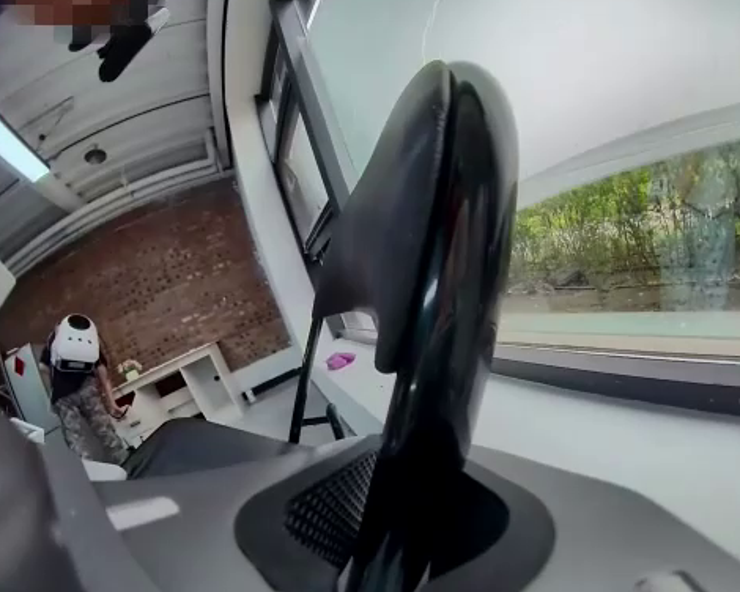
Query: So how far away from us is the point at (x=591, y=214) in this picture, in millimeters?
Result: approx. 307 mm
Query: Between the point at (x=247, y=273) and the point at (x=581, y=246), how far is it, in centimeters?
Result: approx. 286.1 cm
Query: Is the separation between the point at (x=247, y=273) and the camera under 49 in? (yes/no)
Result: no
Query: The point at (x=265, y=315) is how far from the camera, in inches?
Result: approx. 103.6 in
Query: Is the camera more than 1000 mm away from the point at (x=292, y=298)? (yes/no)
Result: yes
